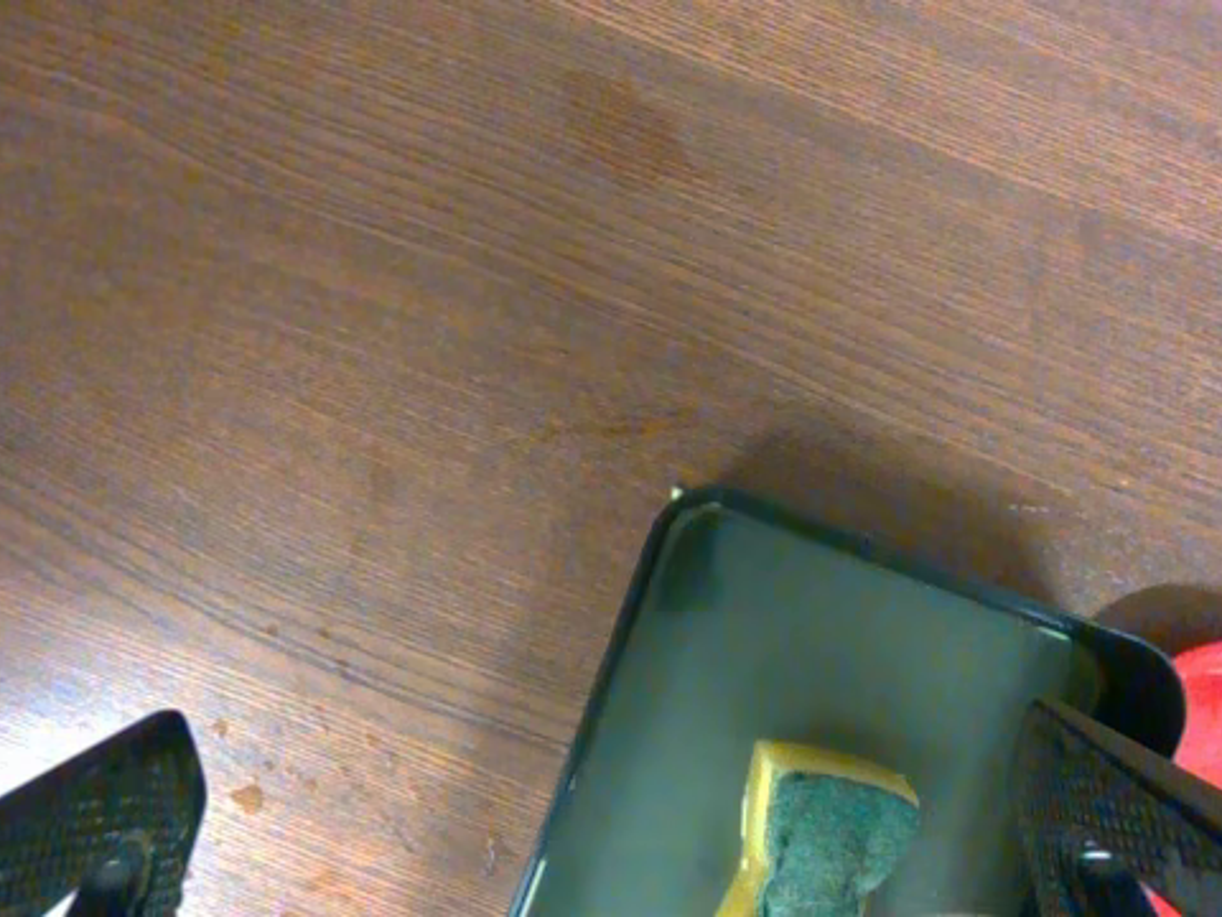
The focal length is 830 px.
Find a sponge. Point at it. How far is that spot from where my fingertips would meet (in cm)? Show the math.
Where the fingertips would meet: at (605, 753), depth ≈ 9.5 cm
Sponge: at (828, 806), depth ≈ 28.1 cm
Ahead = object depth - fingertip depth = 28.1 - 9.5 = 18.6 cm
Right of the fingertips ≈ 7.4 cm
Down from the fingertips ≈ 8.4 cm
Distance = √(ahead² + right² + down²) = √(18.6² + 7.4² + 8.4²) = 21.7 cm
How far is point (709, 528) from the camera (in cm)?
30.8
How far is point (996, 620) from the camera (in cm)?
30.8
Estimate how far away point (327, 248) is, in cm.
31.7
